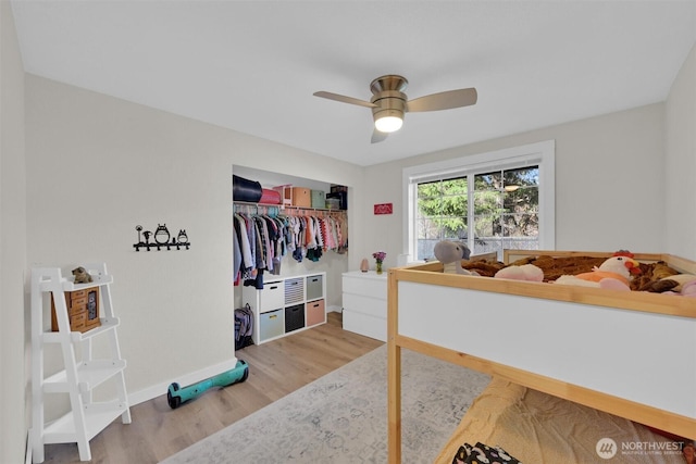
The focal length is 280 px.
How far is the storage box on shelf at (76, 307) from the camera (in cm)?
175.1
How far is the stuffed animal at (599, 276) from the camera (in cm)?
106.1
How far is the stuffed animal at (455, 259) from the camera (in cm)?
110.0
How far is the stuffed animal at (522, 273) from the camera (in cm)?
94.9
